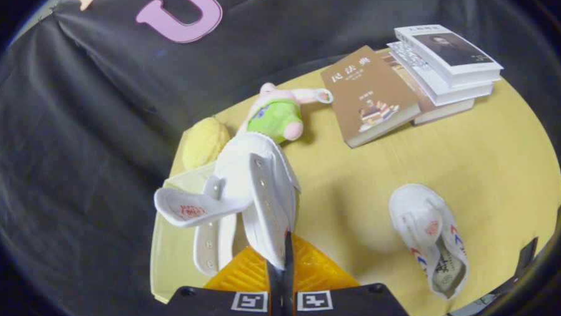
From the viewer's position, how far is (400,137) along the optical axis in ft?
1.158

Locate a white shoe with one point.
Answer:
(246, 188)

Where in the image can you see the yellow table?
(490, 162)

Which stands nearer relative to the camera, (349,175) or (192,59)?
(349,175)

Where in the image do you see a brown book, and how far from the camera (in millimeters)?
(371, 94), 366 millimeters

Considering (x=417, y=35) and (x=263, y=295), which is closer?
(x=263, y=295)

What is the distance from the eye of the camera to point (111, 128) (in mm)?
649

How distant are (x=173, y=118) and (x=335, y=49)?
805 millimetres

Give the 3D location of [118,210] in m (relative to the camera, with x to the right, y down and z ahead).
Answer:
(-0.650, 0.238, 0.603)

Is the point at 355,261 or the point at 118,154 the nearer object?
the point at 355,261

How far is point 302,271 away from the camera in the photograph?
93 millimetres

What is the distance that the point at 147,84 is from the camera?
28.05 inches

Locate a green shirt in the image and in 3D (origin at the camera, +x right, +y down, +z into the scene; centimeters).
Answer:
(278,113), at (-0.5, -10.4, 40.8)

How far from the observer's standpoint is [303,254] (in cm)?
11.2

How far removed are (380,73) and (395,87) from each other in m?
0.066

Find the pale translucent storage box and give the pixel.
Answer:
[170, 237]

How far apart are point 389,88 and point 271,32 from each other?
18.83 inches

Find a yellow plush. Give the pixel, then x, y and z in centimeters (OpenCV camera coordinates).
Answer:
(203, 140), at (-20.6, -5.3, 52.1)

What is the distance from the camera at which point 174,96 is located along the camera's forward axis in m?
0.790

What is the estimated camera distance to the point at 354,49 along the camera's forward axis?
0.606 meters

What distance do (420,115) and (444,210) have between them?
20.0 cm

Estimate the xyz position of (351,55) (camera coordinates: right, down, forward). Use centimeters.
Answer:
(18.8, -31.4, 46.3)

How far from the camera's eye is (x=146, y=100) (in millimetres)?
775
